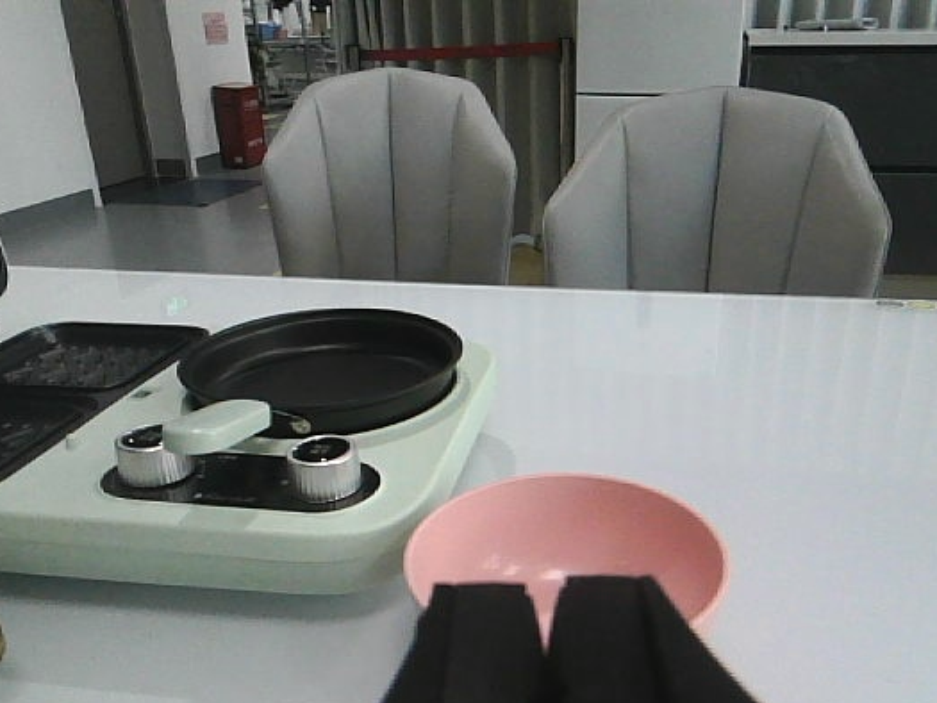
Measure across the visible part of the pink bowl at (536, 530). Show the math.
Real span ≈ 13.2 cm
Edge pixels: (404, 564), (723, 545)
Span in pixels = √((723 - 404)² + (564 - 545)²) = 320 px
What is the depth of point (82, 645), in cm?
40.2
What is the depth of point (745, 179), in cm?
129.5
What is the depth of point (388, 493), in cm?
40.7
